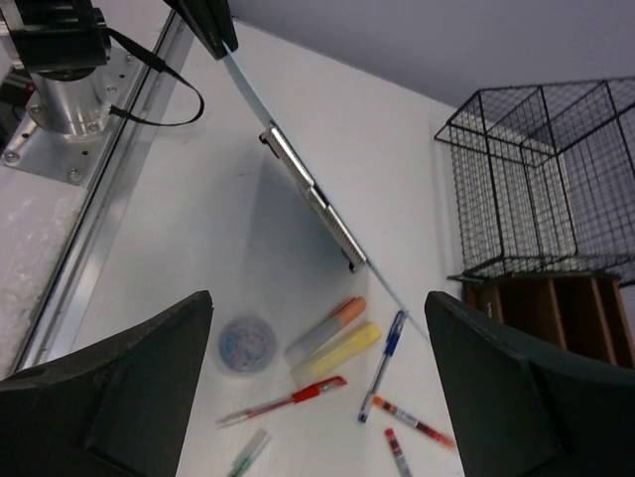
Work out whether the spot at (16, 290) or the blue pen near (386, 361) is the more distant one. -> The blue pen near (386, 361)
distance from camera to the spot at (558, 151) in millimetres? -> Approx. 737 mm
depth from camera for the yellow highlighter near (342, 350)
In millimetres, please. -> Approx. 449 mm
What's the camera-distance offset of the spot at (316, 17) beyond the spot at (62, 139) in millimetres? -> Approx. 195 mm
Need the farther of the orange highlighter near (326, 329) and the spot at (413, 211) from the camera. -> The spot at (413, 211)
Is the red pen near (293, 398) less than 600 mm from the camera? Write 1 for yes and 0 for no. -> 1
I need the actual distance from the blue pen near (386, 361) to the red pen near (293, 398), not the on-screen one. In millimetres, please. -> Approx. 124 mm
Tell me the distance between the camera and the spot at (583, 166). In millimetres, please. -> Approx. 697 mm
